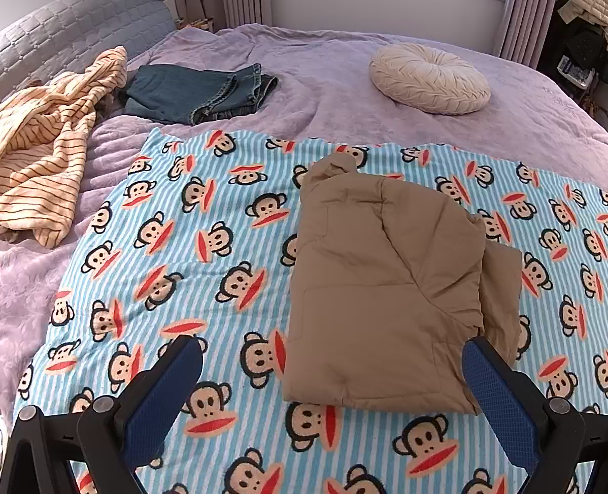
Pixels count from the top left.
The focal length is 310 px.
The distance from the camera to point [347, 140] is 27.2 inches.
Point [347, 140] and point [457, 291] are 18.6 inches apart.
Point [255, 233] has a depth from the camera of 21.3 inches.
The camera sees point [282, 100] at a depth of 32.6 inches.
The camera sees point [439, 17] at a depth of 54.8 inches.
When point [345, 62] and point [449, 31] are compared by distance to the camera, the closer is point [345, 62].
